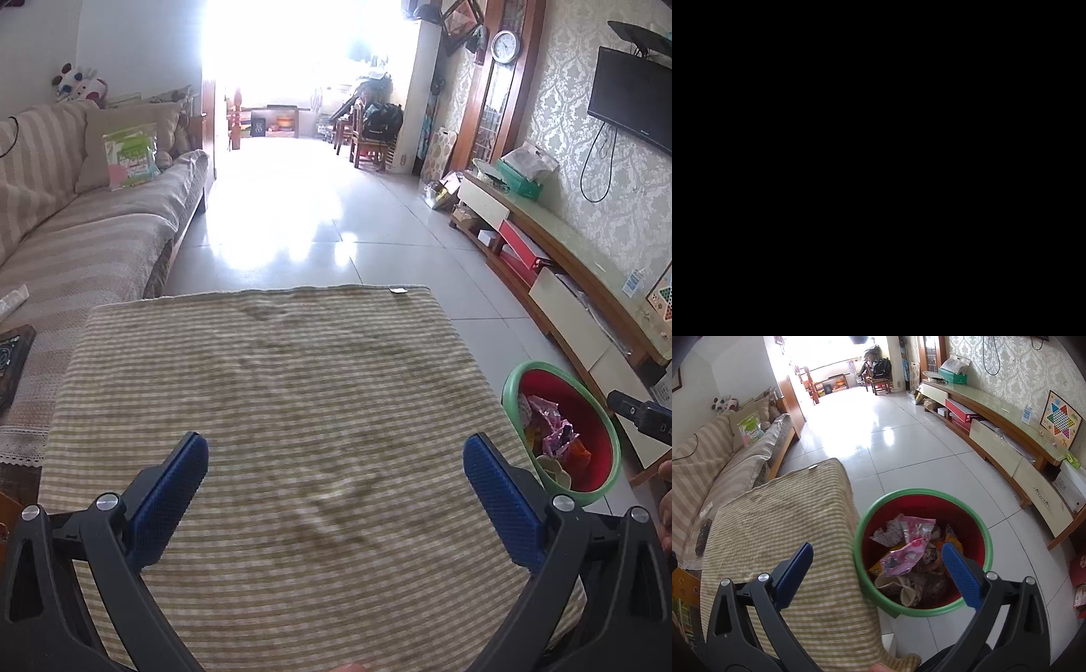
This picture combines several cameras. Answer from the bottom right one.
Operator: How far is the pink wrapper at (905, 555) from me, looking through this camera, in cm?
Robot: Roughly 23.6 cm from the viewpoint.
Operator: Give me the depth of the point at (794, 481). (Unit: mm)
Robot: 388 mm.
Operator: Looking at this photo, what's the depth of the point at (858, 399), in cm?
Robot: The depth is 240.1 cm.
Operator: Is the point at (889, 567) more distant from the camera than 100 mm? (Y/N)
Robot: Y
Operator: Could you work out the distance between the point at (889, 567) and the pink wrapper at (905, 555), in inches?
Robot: Best guess: 1.2 in.
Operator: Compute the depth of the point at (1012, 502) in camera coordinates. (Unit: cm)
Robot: It's about 71.3 cm away.
